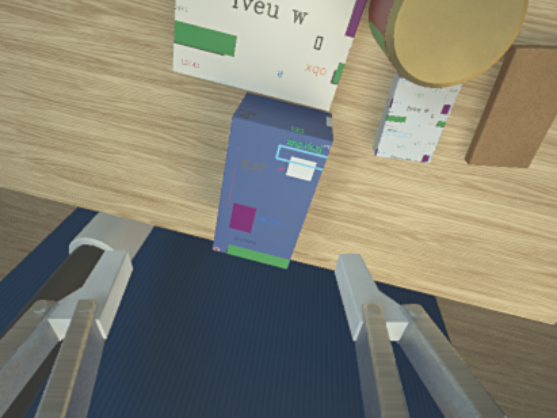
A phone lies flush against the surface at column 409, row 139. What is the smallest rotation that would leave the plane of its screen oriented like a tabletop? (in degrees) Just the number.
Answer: 0
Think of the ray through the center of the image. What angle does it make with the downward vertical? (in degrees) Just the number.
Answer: 36
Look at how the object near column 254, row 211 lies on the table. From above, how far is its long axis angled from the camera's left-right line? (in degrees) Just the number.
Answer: 77
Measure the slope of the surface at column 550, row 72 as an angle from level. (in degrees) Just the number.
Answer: 0
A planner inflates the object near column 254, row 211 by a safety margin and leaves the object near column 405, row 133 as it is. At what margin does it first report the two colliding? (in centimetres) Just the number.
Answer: 4.9
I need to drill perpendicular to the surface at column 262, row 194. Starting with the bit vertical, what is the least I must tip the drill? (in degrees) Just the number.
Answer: 0
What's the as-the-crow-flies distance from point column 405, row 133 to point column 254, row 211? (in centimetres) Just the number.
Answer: 16.6
